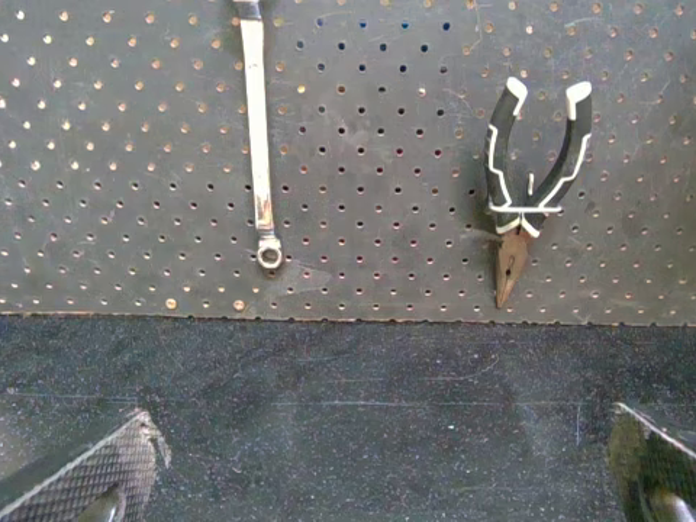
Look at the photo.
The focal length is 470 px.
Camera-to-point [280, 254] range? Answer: 13.9 inches or so.
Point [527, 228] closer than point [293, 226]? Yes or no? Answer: yes
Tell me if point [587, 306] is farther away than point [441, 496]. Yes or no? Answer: yes
